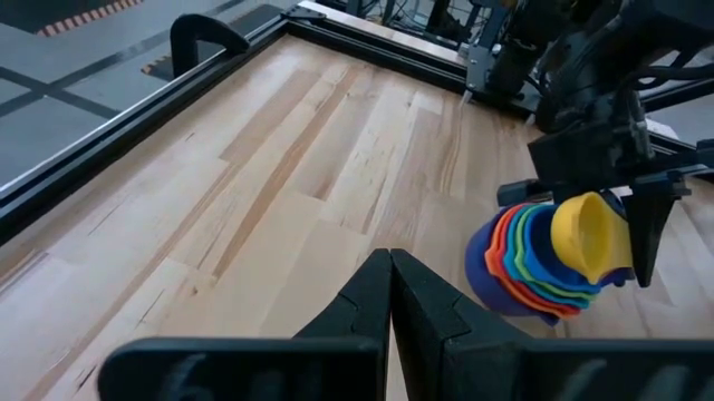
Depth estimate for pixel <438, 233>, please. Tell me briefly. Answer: In camera coordinates, pixel <438, 233> has a depth of 35.1 cm.
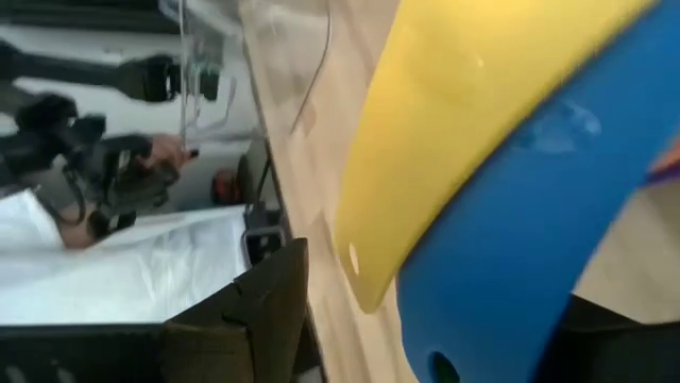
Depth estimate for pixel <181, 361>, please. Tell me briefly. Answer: In camera coordinates, pixel <181, 361> has a depth of 3.8 cm.
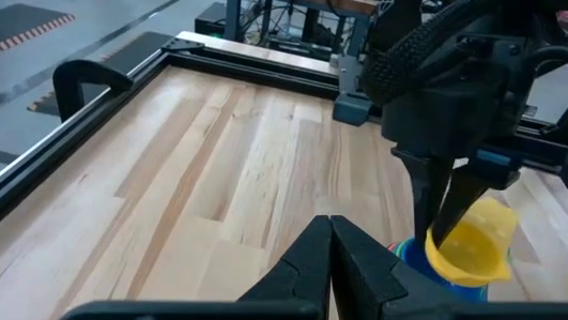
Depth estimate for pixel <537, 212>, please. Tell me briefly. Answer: In camera coordinates, pixel <537, 212> has a depth of 45.2 cm.
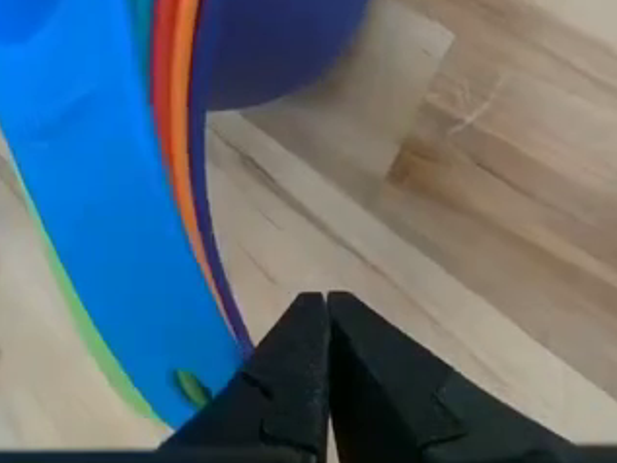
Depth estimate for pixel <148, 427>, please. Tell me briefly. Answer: In camera coordinates, pixel <148, 427> has a depth of 22.5 cm.
